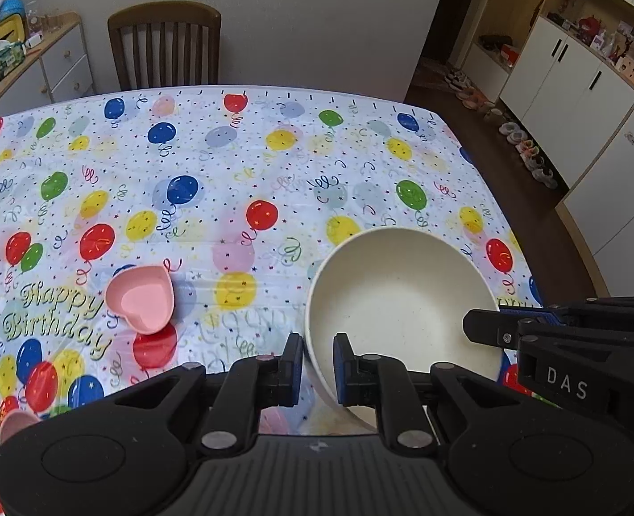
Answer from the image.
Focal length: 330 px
Input: Guess how far the spot at (194,71) is from the lens. Reply in plain English.
Output: About 96.2 cm from the camera.
Input: Which has more distance from the camera: the spot at (196,83) or the spot at (470,34)? Reply in plain English.
Output: The spot at (470,34) is more distant.
Input: Give the depth of the spot at (62,178) relative to the camera. Reply in plain English.
Output: Looks like 35.9 cm.
Input: Which is closest to the camera between the spot at (435,371) and the spot at (199,325)? Reply in plain English.
Output: Looks like the spot at (435,371).
Input: Tell me the distance from the viewpoint to the spot at (235,231). Reply in plain English.
Output: Maybe 35.7 cm.
Input: Distance, the spot at (62,178) to the spot at (194,71)? Reply in plain English.
Output: Around 80.1 cm.
